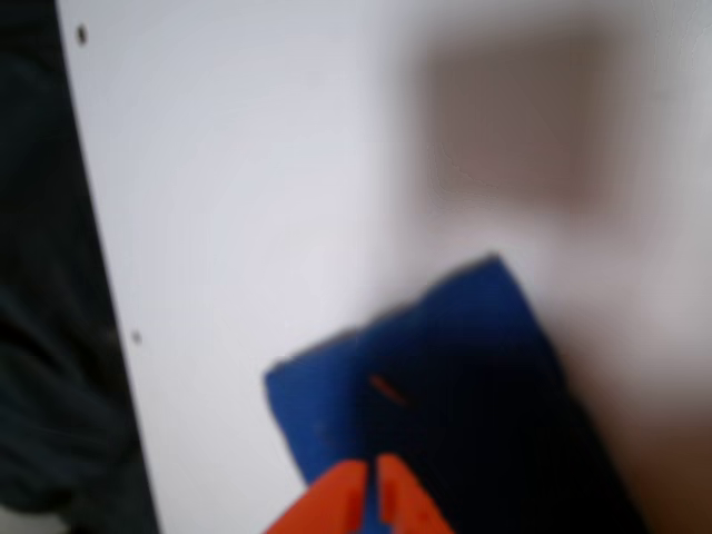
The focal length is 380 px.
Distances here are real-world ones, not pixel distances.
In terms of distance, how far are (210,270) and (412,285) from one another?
0.300 ft

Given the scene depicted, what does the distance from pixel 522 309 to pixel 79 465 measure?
0.504 m

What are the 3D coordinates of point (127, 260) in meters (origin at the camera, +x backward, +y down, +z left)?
(-0.198, -0.006, 0.116)

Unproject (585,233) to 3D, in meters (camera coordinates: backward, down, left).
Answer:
(-0.076, -0.008, -0.046)

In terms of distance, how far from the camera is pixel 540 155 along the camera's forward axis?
7.6cm

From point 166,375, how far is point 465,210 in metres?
0.195

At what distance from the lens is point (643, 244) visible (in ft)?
0.233

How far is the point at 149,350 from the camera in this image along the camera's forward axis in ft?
0.714

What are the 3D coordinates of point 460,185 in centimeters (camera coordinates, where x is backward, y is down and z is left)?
(-8.7, -2.0, -2.4)

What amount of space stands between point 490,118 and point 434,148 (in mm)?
13

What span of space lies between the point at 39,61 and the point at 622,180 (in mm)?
327

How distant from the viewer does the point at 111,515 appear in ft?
1.480

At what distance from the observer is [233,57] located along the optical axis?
0.370 ft

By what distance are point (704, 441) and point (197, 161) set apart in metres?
0.161

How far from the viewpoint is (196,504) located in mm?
253

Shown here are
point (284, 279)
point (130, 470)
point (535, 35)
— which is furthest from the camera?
point (130, 470)

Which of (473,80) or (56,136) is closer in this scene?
(473,80)

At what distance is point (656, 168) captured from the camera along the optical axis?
0.218 feet

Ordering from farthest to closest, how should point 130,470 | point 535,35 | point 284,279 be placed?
point 130,470, point 284,279, point 535,35

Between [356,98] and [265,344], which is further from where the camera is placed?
[265,344]

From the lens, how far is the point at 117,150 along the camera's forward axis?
17.0 cm

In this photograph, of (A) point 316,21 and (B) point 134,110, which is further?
(B) point 134,110

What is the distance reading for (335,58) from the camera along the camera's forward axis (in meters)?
0.095
